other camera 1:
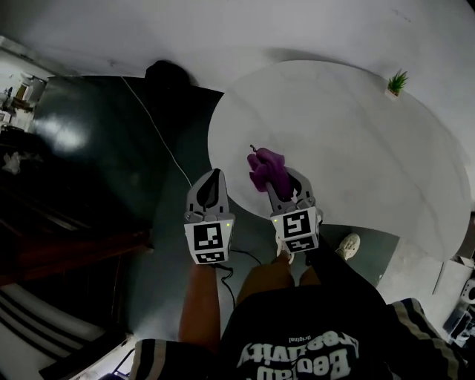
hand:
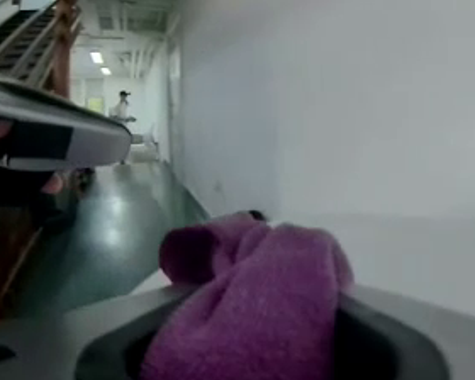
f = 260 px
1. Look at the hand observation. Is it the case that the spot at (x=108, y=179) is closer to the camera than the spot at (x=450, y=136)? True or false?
False
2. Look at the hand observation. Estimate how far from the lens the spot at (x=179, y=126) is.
Approx. 9.4 ft
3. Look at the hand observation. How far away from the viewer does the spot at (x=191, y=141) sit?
Approx. 7.8 ft
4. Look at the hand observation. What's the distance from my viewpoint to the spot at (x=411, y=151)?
Approx. 1.6 ft
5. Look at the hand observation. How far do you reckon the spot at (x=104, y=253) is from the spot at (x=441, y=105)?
Approx. 6.5 ft
